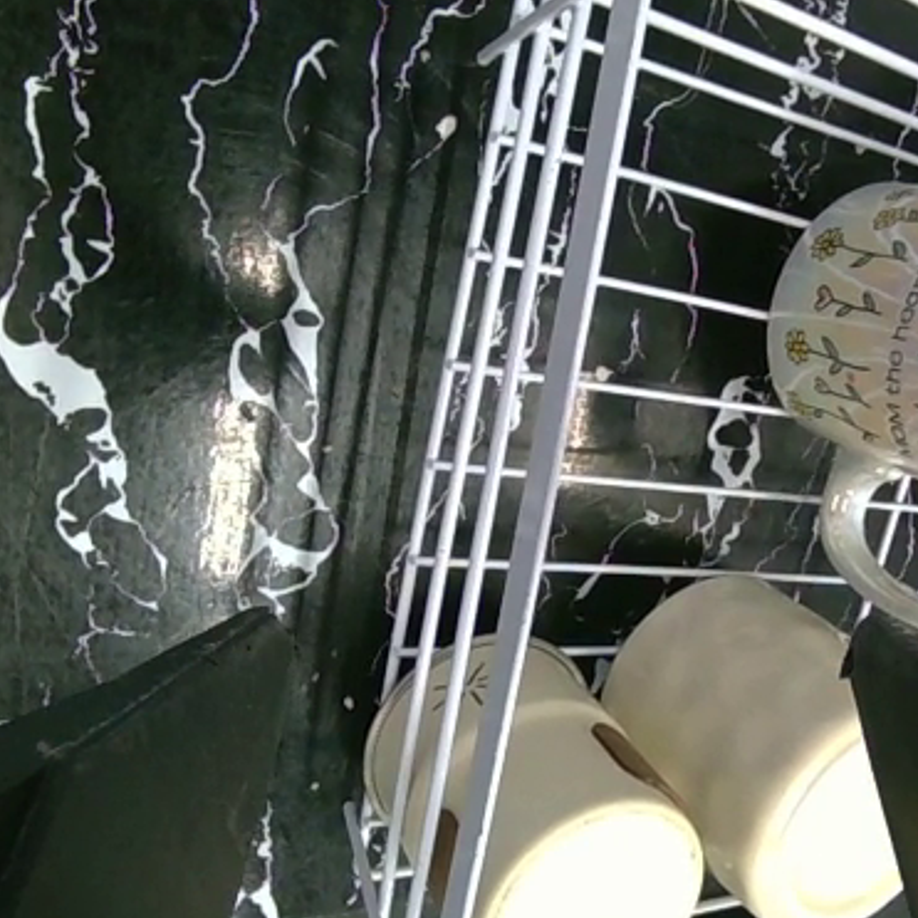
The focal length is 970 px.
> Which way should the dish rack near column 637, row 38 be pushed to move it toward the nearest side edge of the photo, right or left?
right
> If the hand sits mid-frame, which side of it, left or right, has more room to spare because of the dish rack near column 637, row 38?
left
